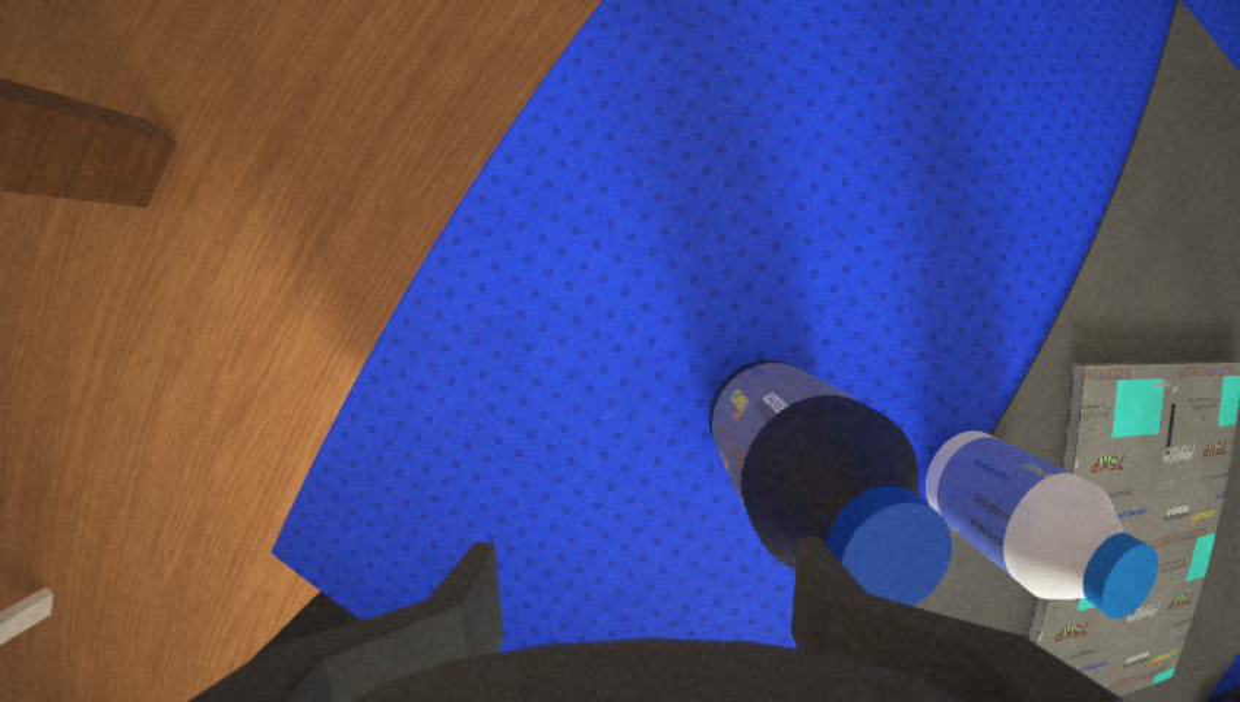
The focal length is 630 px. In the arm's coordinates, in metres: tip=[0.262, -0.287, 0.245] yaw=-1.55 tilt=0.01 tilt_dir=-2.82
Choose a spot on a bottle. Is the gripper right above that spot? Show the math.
Bottle: pixel (828, 478)
Going straight down, the gripper lands at: (643, 418)
Offset right in the image ≈ 0.049 m
Offset up in the image ≈ 0.013 m (as if seen from straight overhead; perspective puts the point's pixel below the landing spot)
Image right, in the arm's axes = (cos(yaw), sin(yaw)) = (cos(-1.55), sin(-1.55)) = (0.021, -1.000)
Image up, in the arm's axes = (-sin(yaw), cos(yaw)) = (1.000, 0.021)
Move = offset right × image right + offset up × image up = 0.049 × (0.021, -1.000) + 0.013 × (1.000, 0.021) = (0.014, -0.049) m
Target = tip + move = (0.262, -0.287) + (0.014, -0.049) = (0.276, -0.336) m
Distance to move = √(0.014² + (-0.049)²) = 0.051 m
Lined up (within 0.02 m)? 0.051 ≥ 0.02, so no
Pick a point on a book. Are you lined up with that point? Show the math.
Book: pixel (1157, 497)
Going straight down, the gripper lands at: (643, 418)
Offset right in the image ≈ 0.330 m
Offset up in the image ≈ -0.065 m
Image right, in the arm's axes = (cos(yaw), sin(yaw)) = (cos(-1.55), sin(-1.55)) = (0.021, -1.000)
Image up, in the arm's axes = (-sin(yaw), cos(yaw)) = (1.000, 0.021)
Move = offset right × image right + offset up × image up = 0.330 × (0.021, -1.000) + (-0.065) × (1.000, 0.021) = (-0.058, -0.331) m
Target = tip + move = (0.262, -0.287) + (-0.058, -0.331) = (0.204, -0.618) m
Distance to move = √((-0.058)² + (-0.331)²) = 0.336 m
Lined up (within 0.02 m)? 0.336 ≥ 0.02, so no
